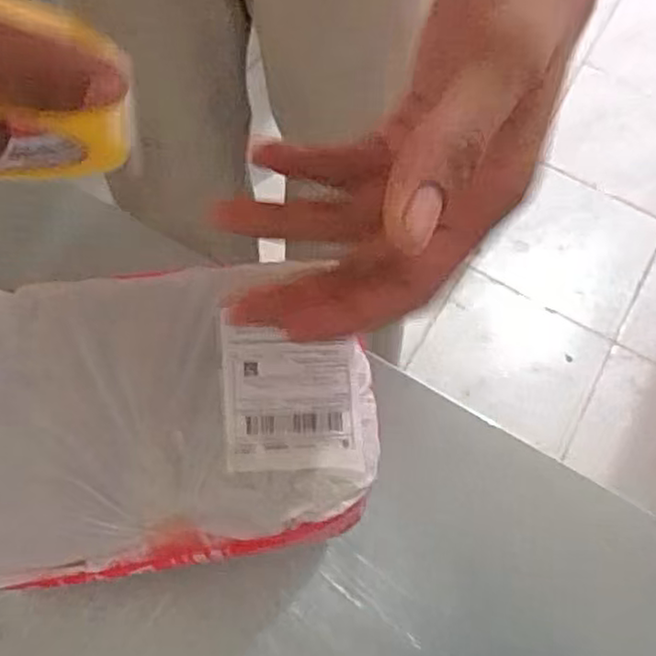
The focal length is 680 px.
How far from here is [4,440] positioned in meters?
0.277

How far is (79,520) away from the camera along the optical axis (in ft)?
0.875

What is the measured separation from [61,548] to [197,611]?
0.276 ft

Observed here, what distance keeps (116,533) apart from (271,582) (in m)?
0.091

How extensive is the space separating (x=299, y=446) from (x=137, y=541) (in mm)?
76

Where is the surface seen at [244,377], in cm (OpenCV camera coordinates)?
(-3.4, 2.0, 27.4)

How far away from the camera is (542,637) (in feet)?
1.085

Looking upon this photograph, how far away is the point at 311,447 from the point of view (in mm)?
273

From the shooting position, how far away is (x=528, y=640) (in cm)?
33.1

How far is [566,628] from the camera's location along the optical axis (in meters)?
0.331

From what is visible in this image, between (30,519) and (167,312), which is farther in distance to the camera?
(167,312)

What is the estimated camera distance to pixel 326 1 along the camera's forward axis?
50.6 cm

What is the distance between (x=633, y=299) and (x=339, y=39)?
3.204ft

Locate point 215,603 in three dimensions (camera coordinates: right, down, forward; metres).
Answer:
(-0.055, 0.132, 0.323)

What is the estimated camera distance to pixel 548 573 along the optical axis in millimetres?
341

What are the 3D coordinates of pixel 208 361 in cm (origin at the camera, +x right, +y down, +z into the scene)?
(-5.1, 1.5, 28.5)

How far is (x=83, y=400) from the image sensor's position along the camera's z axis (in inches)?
10.94

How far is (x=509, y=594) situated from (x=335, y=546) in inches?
3.50
